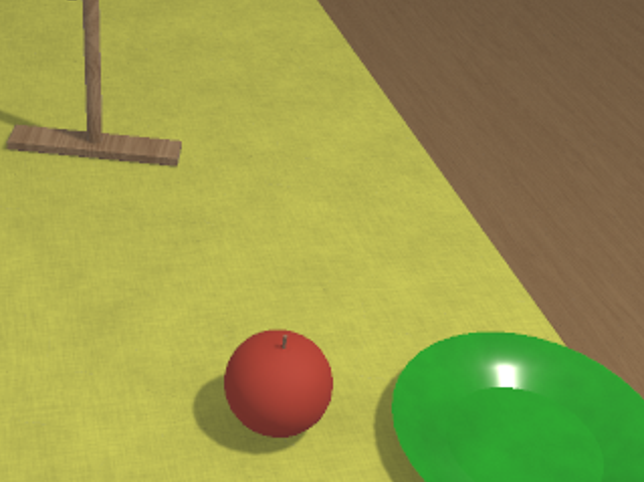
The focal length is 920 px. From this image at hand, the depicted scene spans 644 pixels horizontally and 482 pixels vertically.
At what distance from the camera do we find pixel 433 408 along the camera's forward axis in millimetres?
644

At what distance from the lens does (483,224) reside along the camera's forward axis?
2.258 m

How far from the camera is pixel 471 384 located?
0.671m

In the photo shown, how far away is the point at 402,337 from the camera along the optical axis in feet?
2.325

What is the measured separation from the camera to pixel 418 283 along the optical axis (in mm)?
762

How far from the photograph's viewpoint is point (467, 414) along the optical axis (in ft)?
2.136

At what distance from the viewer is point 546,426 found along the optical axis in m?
0.653

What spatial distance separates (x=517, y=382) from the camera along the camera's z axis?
26.78 inches
